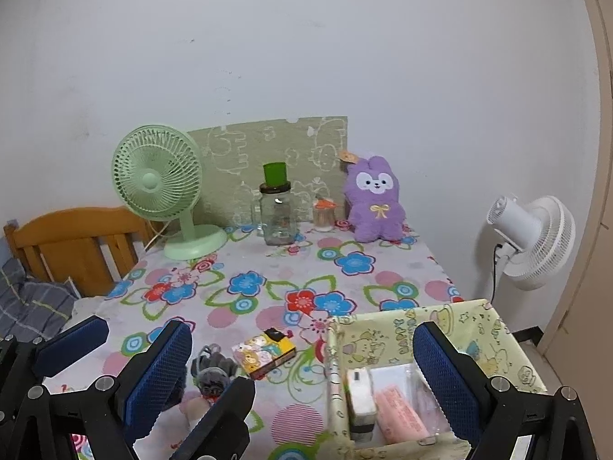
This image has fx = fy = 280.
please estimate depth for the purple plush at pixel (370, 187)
Roughly 0.637 meters from the viewpoint.
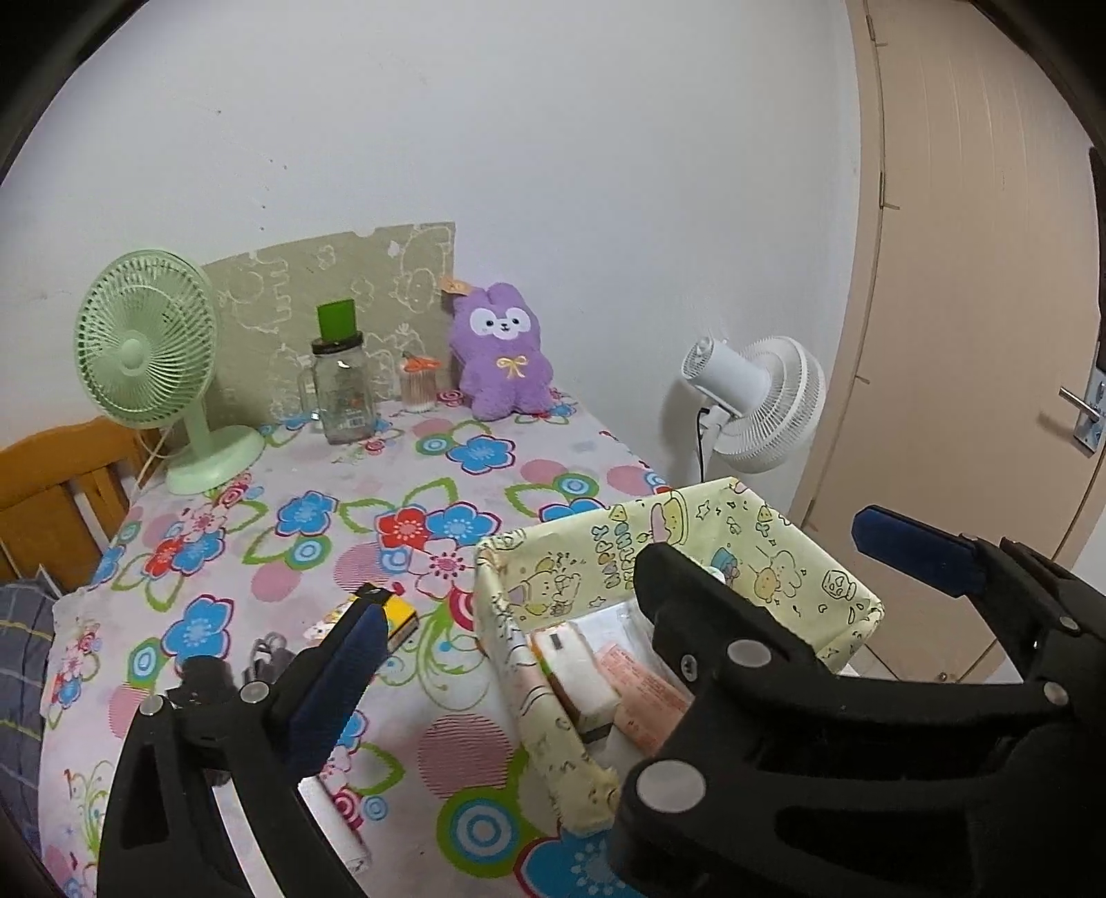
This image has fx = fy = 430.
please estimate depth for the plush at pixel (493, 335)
Roughly 0.574 meters from the viewpoint.
